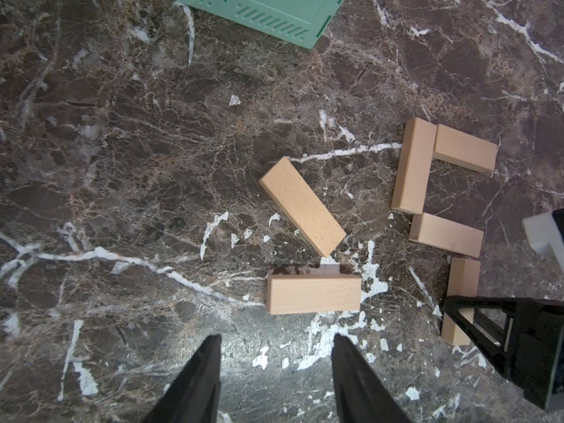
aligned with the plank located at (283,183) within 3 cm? Yep.
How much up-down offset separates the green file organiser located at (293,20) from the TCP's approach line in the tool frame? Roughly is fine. 13 cm up.
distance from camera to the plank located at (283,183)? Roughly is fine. 21 cm.
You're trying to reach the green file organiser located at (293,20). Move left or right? Right.
